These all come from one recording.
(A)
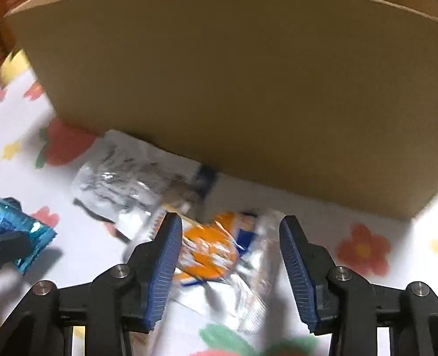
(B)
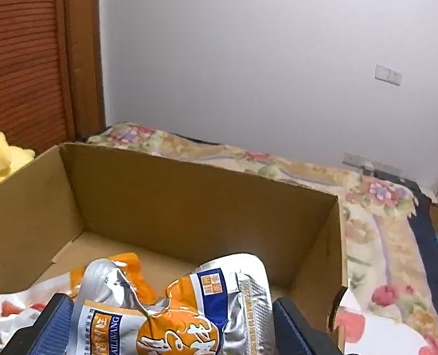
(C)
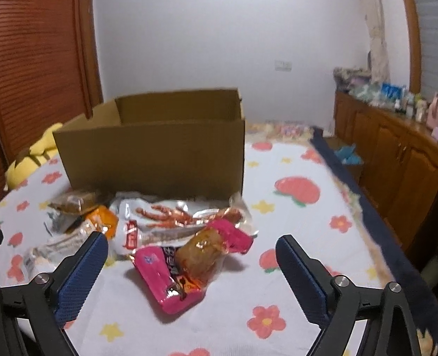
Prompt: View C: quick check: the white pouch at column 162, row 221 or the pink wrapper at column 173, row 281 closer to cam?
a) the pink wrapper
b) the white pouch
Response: a) the pink wrapper

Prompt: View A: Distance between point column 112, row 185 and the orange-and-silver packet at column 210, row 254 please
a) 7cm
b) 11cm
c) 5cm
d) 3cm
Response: a) 7cm

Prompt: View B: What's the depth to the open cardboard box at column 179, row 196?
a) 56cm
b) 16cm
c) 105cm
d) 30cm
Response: d) 30cm

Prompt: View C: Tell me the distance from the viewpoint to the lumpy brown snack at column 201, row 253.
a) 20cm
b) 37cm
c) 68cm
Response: a) 20cm

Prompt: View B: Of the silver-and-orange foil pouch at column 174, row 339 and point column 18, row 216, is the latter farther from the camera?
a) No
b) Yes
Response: b) Yes

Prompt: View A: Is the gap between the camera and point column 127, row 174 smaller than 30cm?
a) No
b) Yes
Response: b) Yes

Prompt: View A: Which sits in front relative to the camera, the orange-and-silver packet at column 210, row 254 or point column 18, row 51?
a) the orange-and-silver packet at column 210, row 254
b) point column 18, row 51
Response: a) the orange-and-silver packet at column 210, row 254

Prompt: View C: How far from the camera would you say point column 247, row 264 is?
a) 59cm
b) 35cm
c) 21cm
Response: c) 21cm

